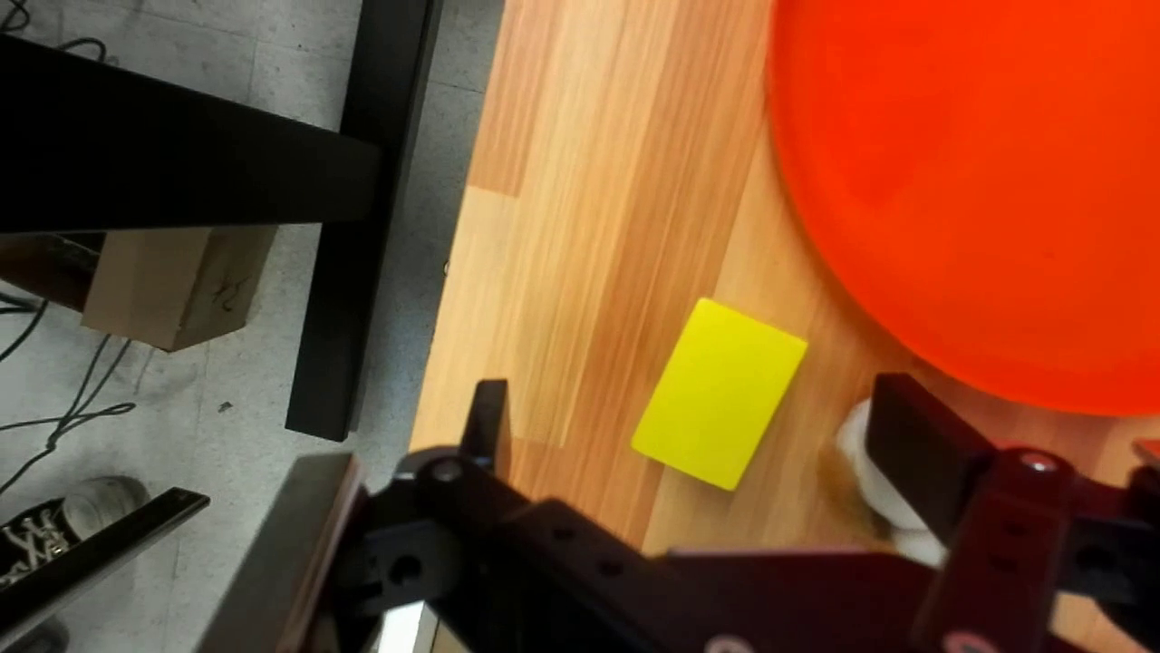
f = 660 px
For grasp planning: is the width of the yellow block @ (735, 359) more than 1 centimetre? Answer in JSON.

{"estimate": true}

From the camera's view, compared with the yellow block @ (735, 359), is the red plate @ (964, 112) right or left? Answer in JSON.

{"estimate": "right"}

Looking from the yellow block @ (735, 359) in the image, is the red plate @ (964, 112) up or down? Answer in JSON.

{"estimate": "up"}

